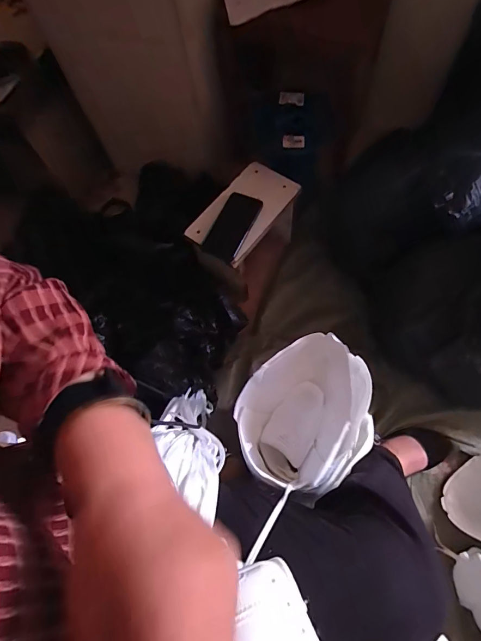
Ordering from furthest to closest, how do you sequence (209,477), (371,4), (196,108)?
(196,108) > (371,4) > (209,477)

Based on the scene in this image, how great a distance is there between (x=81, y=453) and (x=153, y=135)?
4.803ft

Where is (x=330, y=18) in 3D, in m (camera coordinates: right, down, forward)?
(0.212, -0.690, 0.832)

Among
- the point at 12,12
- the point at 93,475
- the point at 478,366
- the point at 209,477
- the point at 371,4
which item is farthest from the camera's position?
the point at 12,12

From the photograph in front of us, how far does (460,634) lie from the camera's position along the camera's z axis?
0.618 meters

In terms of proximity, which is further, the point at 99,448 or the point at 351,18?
the point at 351,18

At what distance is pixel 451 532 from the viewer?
0.704m

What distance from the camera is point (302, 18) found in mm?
821

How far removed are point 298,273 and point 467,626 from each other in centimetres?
81.5

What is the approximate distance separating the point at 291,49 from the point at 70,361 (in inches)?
37.87

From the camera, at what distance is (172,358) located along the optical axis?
0.848m

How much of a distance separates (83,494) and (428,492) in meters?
0.792

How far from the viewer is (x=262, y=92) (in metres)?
1.097

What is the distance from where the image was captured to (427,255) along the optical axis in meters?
0.773

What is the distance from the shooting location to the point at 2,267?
30.0 centimetres

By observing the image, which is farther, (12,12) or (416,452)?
(12,12)

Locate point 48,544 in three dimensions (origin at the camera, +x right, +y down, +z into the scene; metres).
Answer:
(-0.119, 0.141, 0.233)

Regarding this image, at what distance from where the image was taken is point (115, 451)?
0.758ft

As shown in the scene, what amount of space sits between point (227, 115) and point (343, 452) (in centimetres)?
118.5

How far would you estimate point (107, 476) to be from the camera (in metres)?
0.218

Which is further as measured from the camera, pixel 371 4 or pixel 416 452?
pixel 371 4

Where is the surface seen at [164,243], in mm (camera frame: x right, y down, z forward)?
(-163, -170, 826)

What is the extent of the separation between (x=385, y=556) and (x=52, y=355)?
34.9cm
